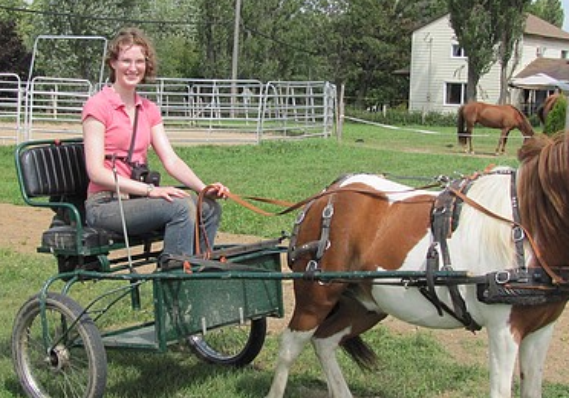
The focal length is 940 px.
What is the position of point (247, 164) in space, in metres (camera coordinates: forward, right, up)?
(19.39, -0.77, 0.71)

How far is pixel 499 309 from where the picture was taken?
4.51 m

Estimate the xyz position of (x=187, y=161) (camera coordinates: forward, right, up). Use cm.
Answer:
(2002, -207, 80)

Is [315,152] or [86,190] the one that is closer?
[86,190]

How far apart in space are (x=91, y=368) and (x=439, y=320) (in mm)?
1959

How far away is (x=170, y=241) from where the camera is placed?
5.48 m

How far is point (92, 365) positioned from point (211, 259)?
0.92 m

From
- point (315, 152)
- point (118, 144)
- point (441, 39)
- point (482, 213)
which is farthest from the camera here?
point (441, 39)

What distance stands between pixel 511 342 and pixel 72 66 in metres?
46.8

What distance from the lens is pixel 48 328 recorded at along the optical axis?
18.6 feet

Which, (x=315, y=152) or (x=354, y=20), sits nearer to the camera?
(x=315, y=152)

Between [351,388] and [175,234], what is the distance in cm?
161

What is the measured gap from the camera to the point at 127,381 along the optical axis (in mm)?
6027

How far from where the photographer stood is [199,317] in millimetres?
5353

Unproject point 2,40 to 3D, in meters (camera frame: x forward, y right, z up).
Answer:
(60.25, -18.22, 10.23)

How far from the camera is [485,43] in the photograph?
4601 centimetres

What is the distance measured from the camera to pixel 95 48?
48891 mm

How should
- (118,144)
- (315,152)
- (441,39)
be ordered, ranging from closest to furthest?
(118,144) < (315,152) < (441,39)

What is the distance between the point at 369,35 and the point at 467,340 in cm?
5467

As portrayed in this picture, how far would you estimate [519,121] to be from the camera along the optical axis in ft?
89.4

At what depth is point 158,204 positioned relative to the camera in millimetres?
5448

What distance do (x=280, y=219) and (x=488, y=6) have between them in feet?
120

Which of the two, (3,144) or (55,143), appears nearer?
(55,143)
